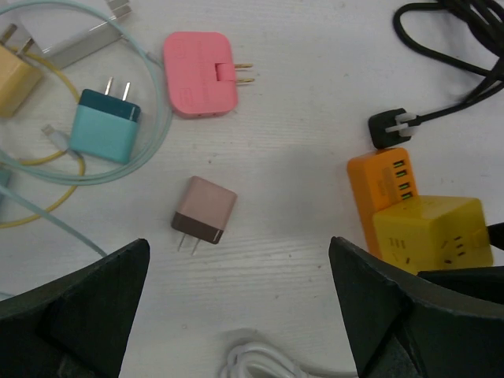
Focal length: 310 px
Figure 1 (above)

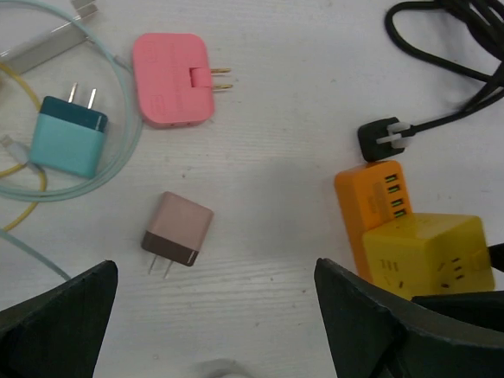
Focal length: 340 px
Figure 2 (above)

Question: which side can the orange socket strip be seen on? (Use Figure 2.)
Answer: Right

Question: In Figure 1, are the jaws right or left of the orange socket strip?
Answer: Left

